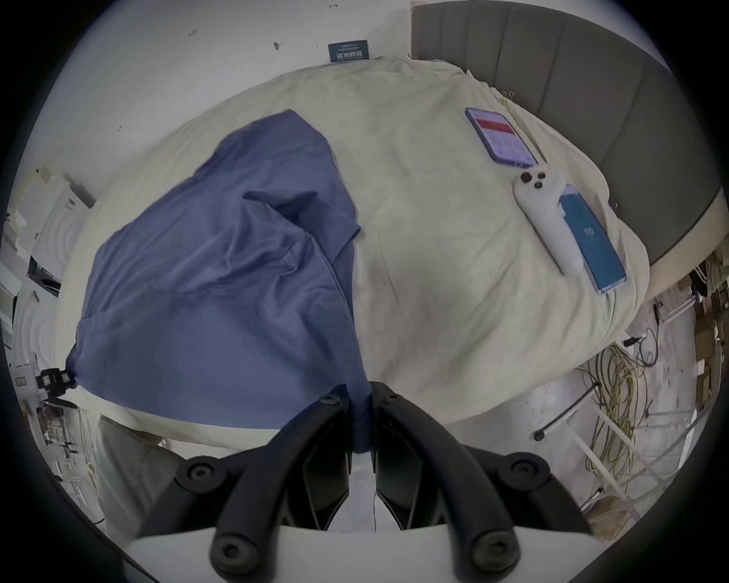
Estimate depth: pixel column 303, row 340. Round it.
Answer:
15 cm or so.
Along the viewing direction, how far away is pixel column 526, row 330? Round it.
Answer:
Its depth is about 14 cm.
Distance from pixel column 406, row 332 to pixel column 183, row 215? Round it.
Answer:
Estimated: 31 cm.
distance from camera to pixel column 183, row 215? Round it.
Answer:
The depth is 21 cm.
At what distance from the camera does pixel column 234, row 237 appear? Round it.
Answer:
It's about 19 cm away.
What's the camera depth reading for pixel column 466, row 371? Round it.
Answer:
14 cm.
Along the viewing direction, how far away is pixel column 406, row 332? Round it.
Answer:
I'd estimate 15 cm.
Is pixel column 332, row 146 less than 40 cm away from where the picture was taken?
Answer:
Yes.
